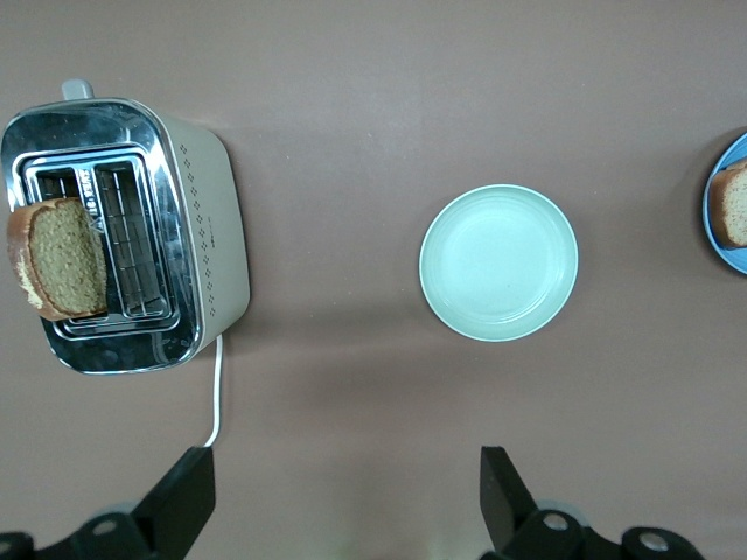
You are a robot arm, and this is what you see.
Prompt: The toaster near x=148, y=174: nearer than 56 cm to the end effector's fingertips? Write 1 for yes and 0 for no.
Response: 1

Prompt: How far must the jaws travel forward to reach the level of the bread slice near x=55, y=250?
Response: about 22.6 cm

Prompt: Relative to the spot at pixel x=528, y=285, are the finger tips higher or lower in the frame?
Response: lower

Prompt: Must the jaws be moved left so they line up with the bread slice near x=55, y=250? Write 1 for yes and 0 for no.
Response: 1

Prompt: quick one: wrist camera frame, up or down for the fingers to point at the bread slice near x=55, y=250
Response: up

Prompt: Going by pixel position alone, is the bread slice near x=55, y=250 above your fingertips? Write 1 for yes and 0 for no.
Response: 1

